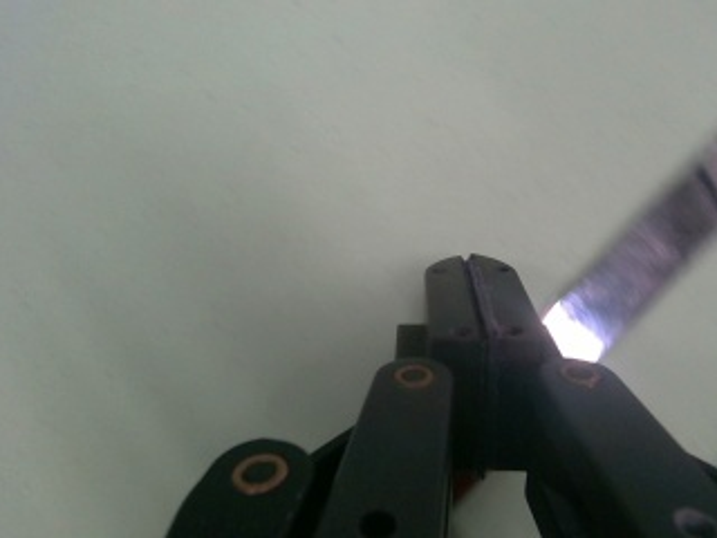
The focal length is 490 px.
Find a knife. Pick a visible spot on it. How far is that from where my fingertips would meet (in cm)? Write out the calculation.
Where the fingertips would meet: pixel (459, 297), depth ≈ 11.2 cm
Knife: pixel (597, 308), depth ≈ 11.0 cm
Forward = object depth − fingertip depth = 11.0 − 11.2 = -0.2 cm
Right of the fingertips ≈ 3.1 cm
Down from the fingertips ≈ 0.2 cm
Straight-line distance = √(forward² + right² + down²) = √((-0.2)² + 3.1² + 0.2²) = 3.1 cm
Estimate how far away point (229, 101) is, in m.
0.126
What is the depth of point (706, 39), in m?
0.119
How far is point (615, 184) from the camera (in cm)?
11.5
